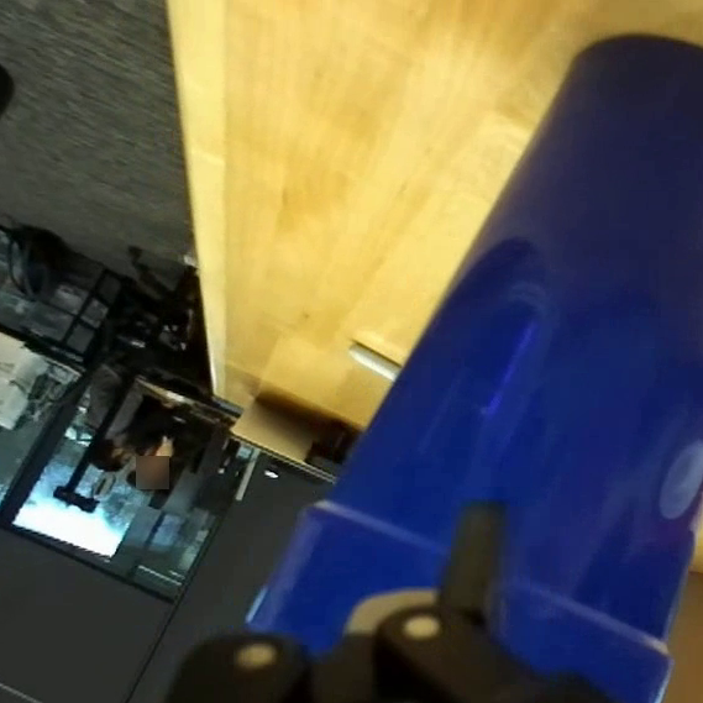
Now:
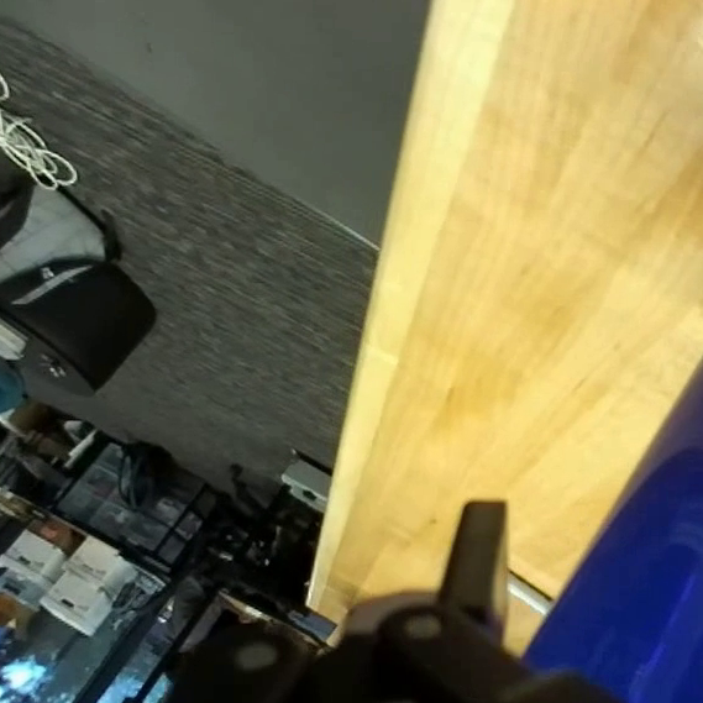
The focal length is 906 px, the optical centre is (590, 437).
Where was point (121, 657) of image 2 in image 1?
[48, 448]
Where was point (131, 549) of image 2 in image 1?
[37, 340]
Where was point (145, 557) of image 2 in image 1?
[53, 348]
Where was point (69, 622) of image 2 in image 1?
out of view
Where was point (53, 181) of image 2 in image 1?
out of view
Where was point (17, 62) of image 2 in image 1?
out of view
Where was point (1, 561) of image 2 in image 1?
out of view
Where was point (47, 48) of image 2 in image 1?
out of view
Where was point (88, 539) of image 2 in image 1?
out of view
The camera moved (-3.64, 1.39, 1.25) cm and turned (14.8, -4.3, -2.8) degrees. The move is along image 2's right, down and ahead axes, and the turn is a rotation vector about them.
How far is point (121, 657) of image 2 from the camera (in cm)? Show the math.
Match in image 1: (48, 448)
Lens distortion: small
Without the rotation = (48, 448) rotated by (-14.8, 4.3, 2.8) degrees = (115, 657)
Shift in x = 115 - 121 = -6 px, too small to triangulate
Depth by eye ≈ 481.9 cm
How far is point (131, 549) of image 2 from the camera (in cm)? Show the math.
Match in image 1: (37, 340)
Lens distortion: small
Without the rotation = (37, 340) rotated by (-14.8, 4.3, 2.8) degrees = (125, 550)
Shift in x = 125 - 131 = -6 px, too small to triangulate
Depth by eye ≈ 508.3 cm
